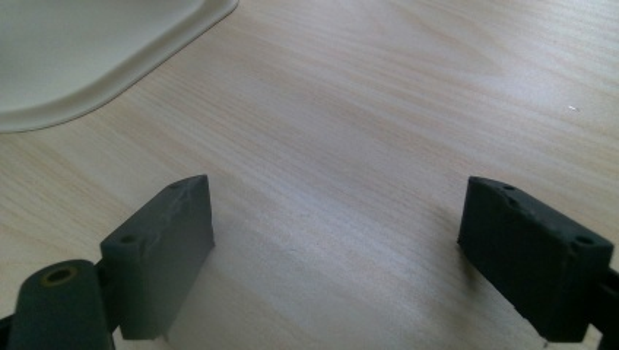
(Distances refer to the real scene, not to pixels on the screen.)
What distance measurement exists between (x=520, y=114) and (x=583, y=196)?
0.04 metres

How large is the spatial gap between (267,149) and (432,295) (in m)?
0.07

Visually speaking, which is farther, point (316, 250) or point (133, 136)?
point (133, 136)

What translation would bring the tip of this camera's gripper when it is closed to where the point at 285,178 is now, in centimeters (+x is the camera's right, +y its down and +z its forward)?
(-1.7, -0.5, 0.2)

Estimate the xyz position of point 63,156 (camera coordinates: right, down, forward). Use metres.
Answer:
(-0.091, -0.007, 0.117)

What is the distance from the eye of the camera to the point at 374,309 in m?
0.09

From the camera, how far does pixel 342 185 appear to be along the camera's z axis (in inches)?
4.44

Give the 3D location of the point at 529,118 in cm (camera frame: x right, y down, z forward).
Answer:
(9.0, -2.3, 12.9)

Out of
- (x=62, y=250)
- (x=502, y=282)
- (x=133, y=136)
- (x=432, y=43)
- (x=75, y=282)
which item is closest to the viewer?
(x=75, y=282)

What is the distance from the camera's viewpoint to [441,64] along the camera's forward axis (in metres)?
0.14

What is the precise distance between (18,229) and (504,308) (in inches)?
6.08

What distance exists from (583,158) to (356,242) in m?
0.10

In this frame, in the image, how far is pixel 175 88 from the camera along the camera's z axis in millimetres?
134

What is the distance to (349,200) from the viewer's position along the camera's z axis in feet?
0.36

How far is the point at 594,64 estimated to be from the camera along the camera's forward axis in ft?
0.47

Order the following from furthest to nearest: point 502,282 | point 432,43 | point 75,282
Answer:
point 432,43
point 502,282
point 75,282

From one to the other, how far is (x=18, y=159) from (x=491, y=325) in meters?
0.17

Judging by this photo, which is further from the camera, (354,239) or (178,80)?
(178,80)

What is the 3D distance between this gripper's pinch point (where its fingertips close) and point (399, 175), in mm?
25

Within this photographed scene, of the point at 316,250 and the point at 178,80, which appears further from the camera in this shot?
the point at 178,80

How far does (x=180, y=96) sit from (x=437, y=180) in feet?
0.35

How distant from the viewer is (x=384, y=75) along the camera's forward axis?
0.457 ft

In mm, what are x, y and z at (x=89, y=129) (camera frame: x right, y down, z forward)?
(-86, -18, 123)

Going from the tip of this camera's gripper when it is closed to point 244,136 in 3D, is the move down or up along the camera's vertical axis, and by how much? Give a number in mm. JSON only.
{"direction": "up", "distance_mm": 21}

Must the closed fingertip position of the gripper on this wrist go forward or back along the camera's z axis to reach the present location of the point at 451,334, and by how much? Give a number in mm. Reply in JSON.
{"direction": "back", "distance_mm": 22}

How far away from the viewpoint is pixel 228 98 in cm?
13.2

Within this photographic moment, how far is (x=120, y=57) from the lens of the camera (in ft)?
0.43
